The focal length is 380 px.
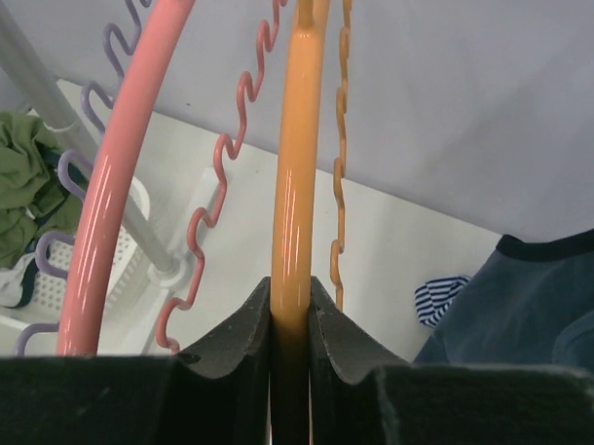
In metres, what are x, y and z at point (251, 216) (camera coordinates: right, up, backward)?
(-0.074, 0.009, -0.627)

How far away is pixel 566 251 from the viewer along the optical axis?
0.967ft

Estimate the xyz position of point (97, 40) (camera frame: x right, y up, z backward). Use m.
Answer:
(-0.321, 0.293, -0.616)

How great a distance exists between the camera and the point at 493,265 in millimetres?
375

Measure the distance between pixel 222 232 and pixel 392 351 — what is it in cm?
31.6

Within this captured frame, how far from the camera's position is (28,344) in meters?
0.524

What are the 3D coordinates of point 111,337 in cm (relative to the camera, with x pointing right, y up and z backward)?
(-26.1, -16.2, -53.2)

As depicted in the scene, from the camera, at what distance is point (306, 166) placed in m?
0.118

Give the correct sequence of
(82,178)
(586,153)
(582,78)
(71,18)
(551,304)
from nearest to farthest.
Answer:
(551,304) < (582,78) < (586,153) < (82,178) < (71,18)

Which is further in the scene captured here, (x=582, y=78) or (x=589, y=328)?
(x=582, y=78)

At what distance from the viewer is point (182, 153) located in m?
0.676

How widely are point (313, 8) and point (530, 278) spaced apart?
311mm

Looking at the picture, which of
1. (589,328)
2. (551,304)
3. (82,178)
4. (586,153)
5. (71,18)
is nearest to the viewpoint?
(589,328)

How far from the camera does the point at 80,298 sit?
0.357 feet

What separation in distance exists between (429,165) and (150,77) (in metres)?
0.522

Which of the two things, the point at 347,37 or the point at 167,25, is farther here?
the point at 347,37

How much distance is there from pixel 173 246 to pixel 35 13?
44.3cm

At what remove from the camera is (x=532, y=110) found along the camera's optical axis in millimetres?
437

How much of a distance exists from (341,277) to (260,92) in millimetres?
308

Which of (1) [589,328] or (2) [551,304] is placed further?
(2) [551,304]

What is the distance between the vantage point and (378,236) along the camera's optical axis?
62.1cm

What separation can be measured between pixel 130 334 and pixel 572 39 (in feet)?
1.998

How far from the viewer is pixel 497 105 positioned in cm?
45.0
